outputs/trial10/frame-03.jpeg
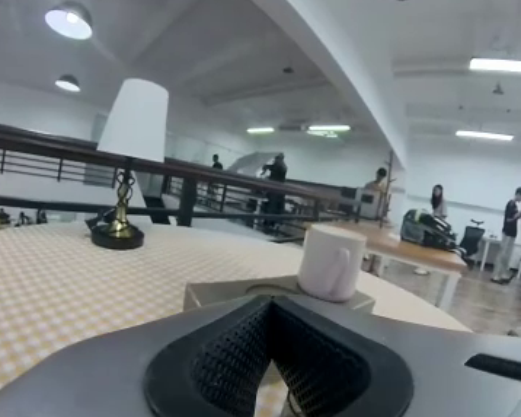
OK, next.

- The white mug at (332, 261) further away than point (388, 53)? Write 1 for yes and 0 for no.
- 0
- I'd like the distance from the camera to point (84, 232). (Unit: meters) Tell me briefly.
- Point (84, 232) sits about 0.46 metres away.
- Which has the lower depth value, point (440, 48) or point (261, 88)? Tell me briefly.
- Point (440, 48) is closer.
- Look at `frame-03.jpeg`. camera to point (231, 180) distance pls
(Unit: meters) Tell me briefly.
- Roughly 1.11 metres from the viewpoint.
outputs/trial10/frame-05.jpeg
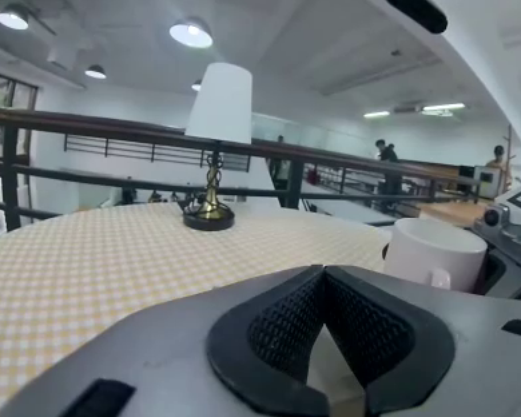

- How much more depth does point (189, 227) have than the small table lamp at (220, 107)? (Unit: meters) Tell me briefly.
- Roughly 0.07 metres farther from the camera.
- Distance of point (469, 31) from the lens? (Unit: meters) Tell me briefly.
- Estimated at 0.82 metres.
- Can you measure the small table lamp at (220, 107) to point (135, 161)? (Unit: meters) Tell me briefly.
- Straight line: 5.76 metres.
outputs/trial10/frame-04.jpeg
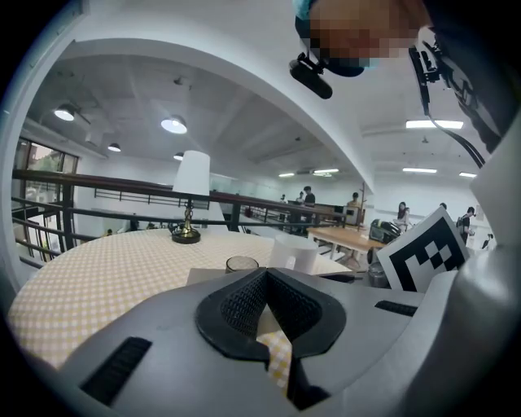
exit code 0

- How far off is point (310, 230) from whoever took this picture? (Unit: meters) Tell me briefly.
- It's roughly 1.29 metres from the lens.
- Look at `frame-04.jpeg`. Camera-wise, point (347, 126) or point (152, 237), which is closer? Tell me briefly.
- The closer one is point (152, 237).
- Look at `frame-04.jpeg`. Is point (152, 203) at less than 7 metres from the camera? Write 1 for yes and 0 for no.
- 1
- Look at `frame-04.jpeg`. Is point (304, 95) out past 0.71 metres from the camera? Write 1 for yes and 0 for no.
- 1
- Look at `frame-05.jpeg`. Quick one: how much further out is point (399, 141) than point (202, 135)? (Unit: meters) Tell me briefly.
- Point (399, 141) is farther by 3.99 metres.
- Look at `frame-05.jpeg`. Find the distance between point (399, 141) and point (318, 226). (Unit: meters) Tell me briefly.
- My estimate is 5.51 metres.
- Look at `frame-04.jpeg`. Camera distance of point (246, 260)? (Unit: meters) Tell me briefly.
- About 0.20 metres.
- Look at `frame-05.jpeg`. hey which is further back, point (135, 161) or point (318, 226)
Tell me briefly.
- Point (135, 161), I'd say.
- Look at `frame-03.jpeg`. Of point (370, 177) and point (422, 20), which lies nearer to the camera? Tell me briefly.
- That's point (422, 20).
